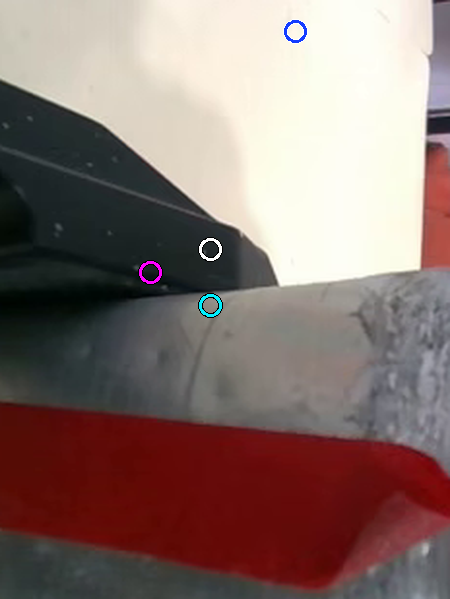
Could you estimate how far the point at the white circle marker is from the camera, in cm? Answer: 7.5
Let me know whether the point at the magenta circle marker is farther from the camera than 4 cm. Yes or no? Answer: yes
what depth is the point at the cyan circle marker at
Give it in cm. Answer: 6.6
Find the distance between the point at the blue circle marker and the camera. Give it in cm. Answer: 47.2
